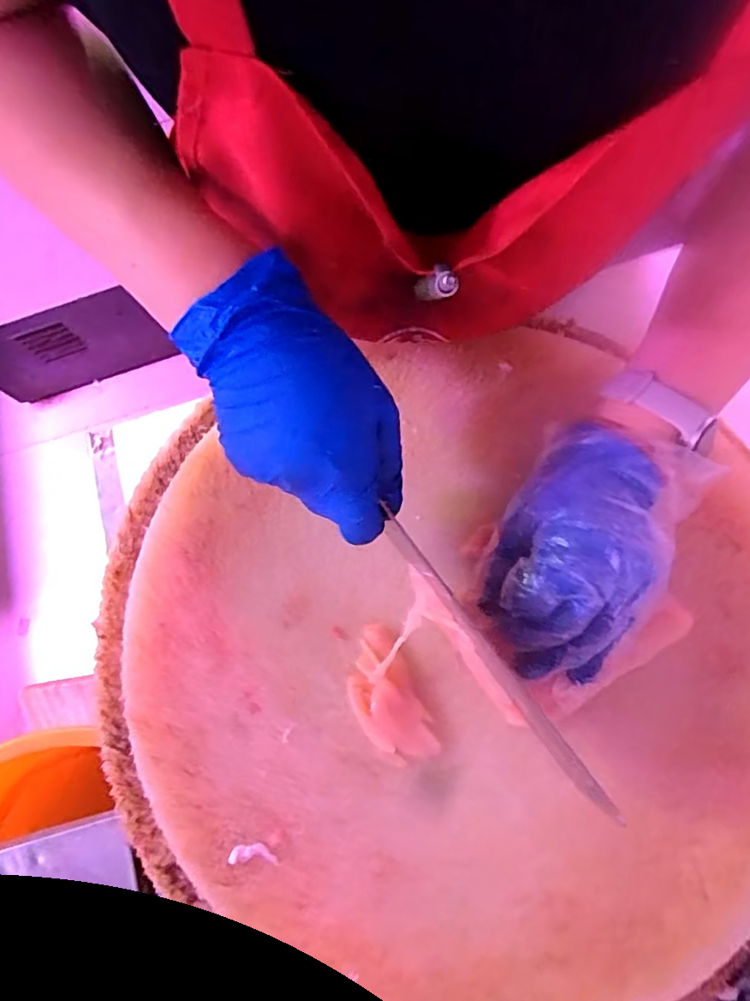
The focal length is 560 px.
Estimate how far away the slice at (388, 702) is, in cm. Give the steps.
Edge pixels: (364, 627), (423, 760)
Real size ≈ 8.6 cm
Size in pixels = √((423 - 364)² + (760 - 627)²) = 145 px
Depth = focal length · real size / size in pixels = 560 · 8.6 / 145 = 33.2 cm
